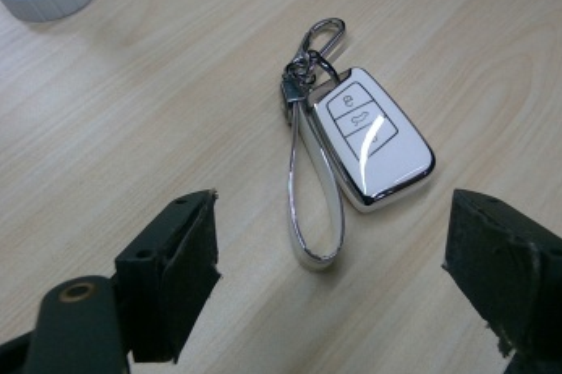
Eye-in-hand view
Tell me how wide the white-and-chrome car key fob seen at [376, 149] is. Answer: 0.039 metres or so.
